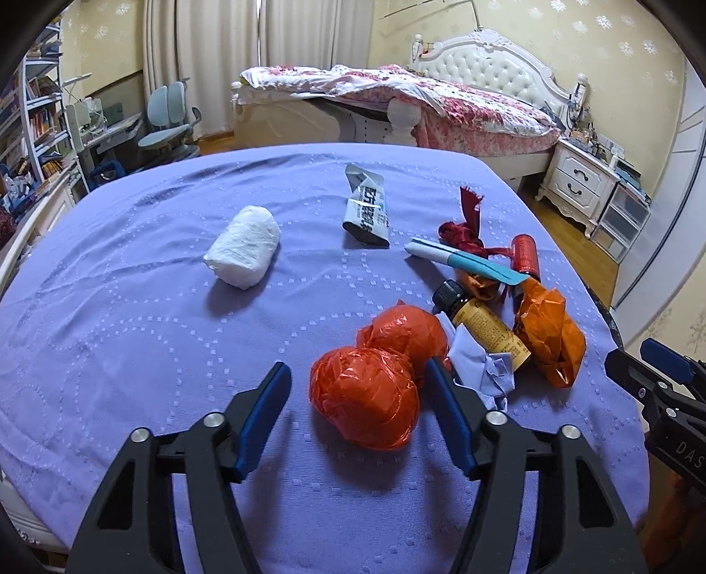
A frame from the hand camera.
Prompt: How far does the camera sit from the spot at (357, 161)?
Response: Approximately 0.32 m

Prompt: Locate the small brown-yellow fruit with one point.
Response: Not in this picture

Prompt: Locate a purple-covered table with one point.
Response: (130, 345)

